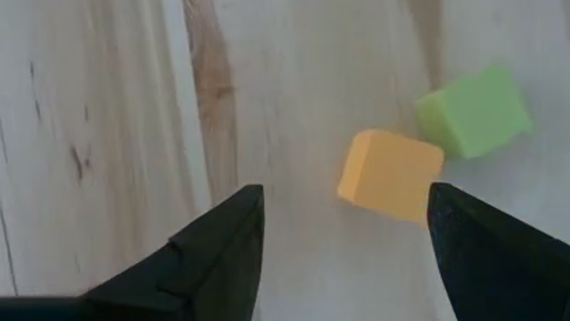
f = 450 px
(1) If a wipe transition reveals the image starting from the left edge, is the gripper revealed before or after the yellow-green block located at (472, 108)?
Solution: before
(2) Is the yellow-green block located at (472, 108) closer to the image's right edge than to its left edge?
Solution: yes
